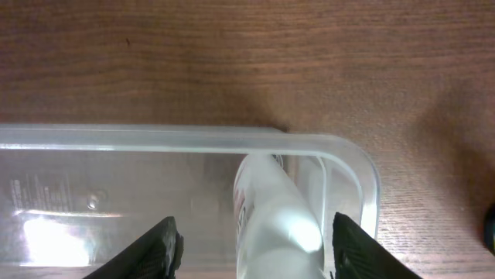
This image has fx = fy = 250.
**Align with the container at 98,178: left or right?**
Left

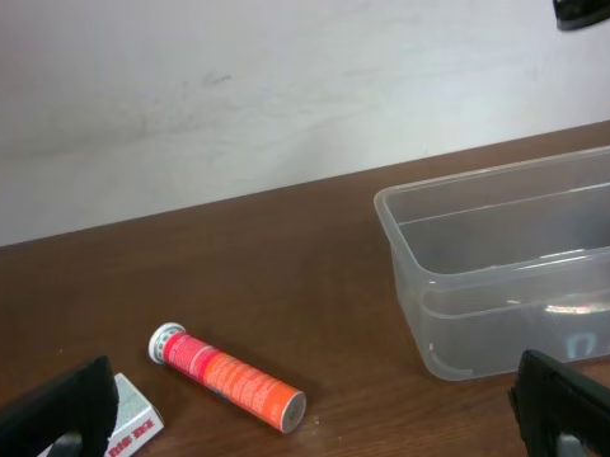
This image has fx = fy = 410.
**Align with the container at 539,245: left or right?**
Right

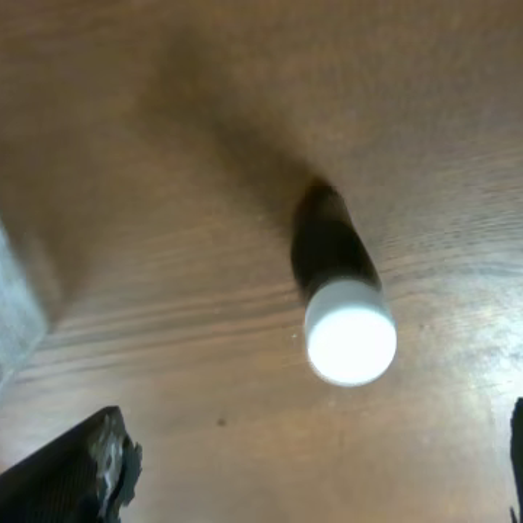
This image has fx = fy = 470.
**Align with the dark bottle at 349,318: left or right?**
Right

